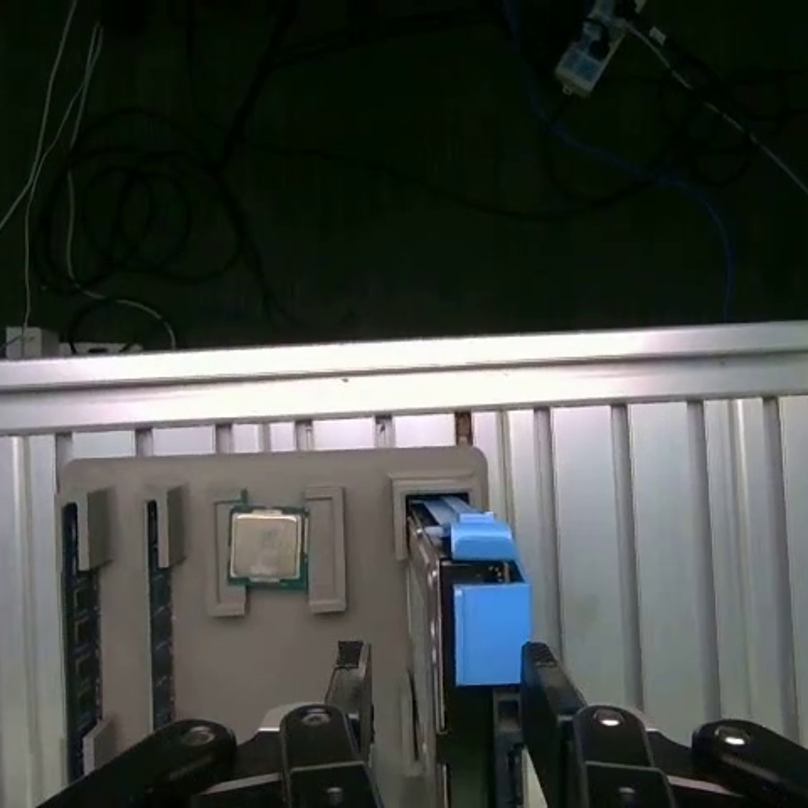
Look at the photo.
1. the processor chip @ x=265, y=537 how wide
~0.034 m.
